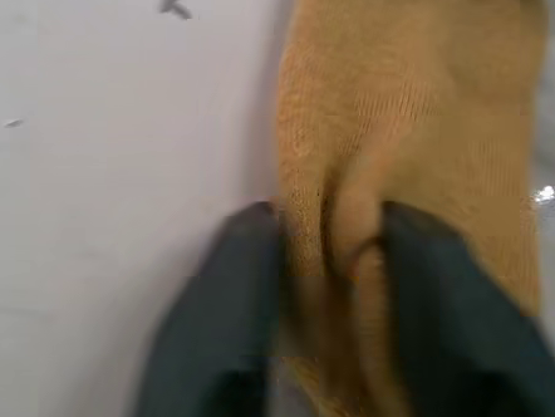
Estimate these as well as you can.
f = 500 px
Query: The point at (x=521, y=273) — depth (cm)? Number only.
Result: 10.7
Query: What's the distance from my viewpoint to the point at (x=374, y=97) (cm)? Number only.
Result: 11.3
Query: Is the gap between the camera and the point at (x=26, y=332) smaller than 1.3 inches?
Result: No
